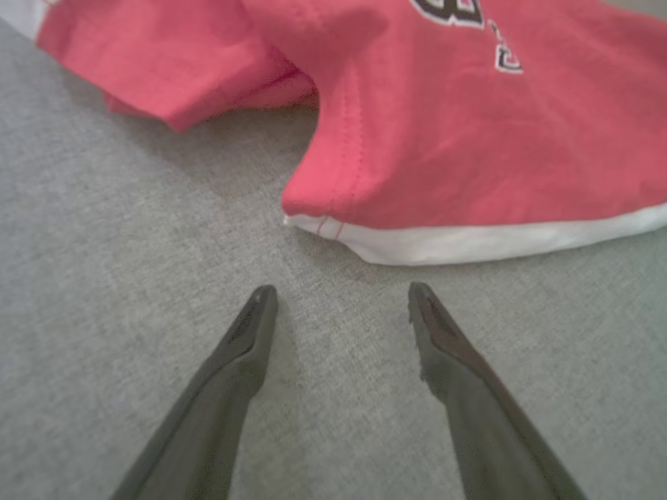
Depth-wise, the spot at (552, 261) exceeds the spot at (130, 451) by 57 millimeters.
Given the spot at (414, 397) and the spot at (573, 228), the farther one from the lens is the spot at (573, 228).
As far as I can tell, the shorts seen at (486, 153) are 111 millimeters from the camera.
The 3D distance between the spot at (573, 228) and the shorts seen at (486, 153) comes to 57 millimeters.
